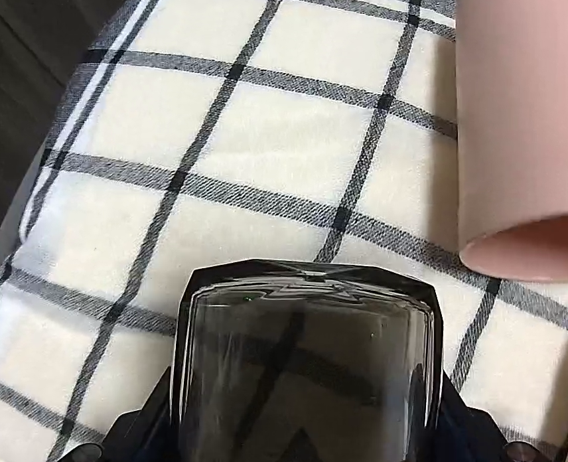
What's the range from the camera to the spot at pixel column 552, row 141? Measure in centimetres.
8.0 centimetres

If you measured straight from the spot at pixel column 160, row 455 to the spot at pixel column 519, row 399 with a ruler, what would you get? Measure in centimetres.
12.2 centimetres

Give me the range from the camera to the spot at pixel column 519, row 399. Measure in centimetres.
12.1 centimetres

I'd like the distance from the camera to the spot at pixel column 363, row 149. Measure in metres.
0.147 metres

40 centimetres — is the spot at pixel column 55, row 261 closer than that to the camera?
yes

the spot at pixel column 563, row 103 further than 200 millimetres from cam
no

